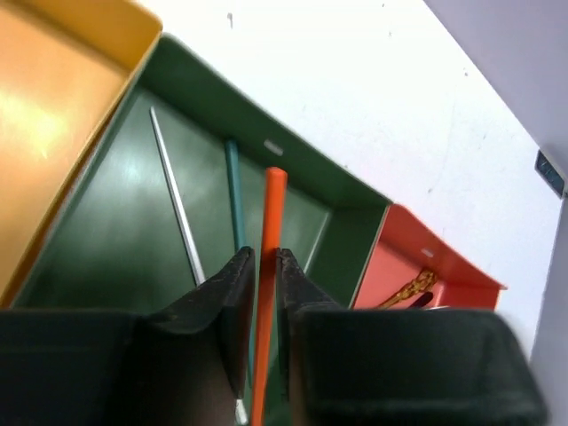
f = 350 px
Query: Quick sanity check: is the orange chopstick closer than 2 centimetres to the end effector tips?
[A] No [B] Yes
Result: [A] No
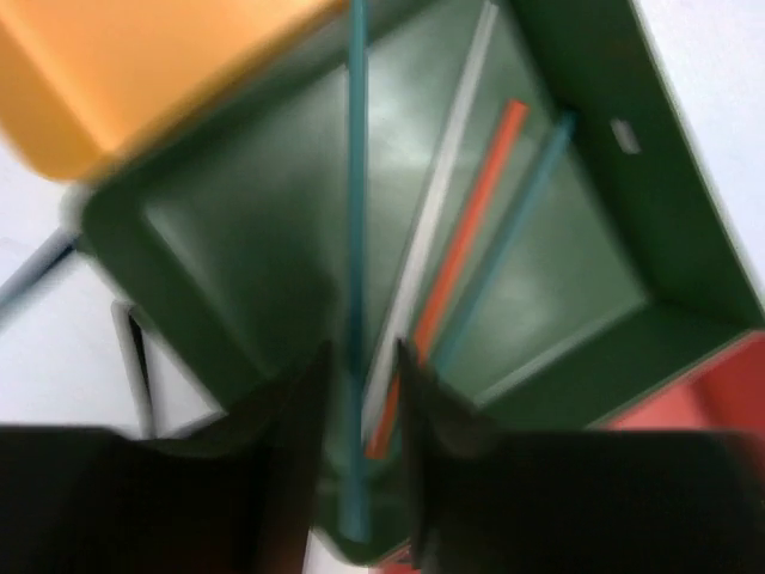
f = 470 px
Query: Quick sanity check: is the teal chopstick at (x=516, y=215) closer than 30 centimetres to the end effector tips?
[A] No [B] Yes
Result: [B] Yes
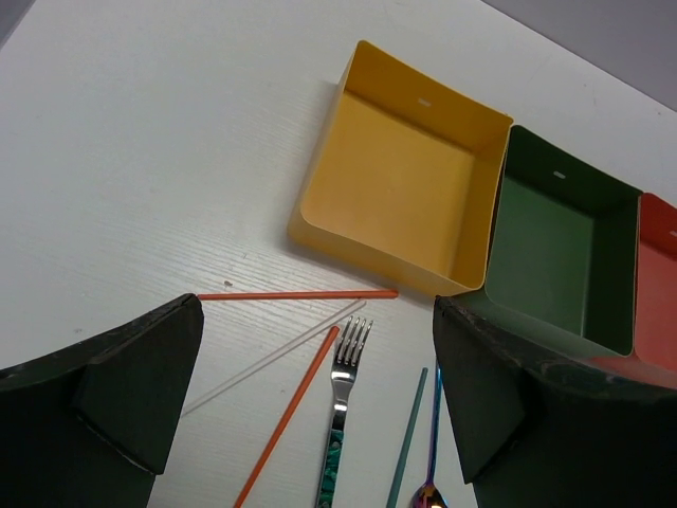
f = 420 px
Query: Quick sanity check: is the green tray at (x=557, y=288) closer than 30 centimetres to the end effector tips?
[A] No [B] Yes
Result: [A] No
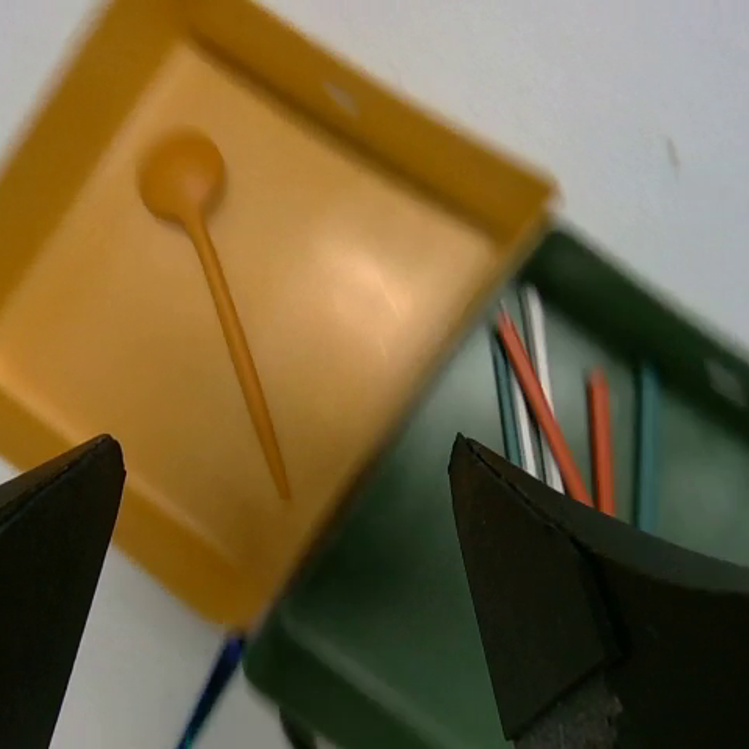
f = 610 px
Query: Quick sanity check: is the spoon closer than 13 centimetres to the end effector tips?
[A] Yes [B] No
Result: [B] No
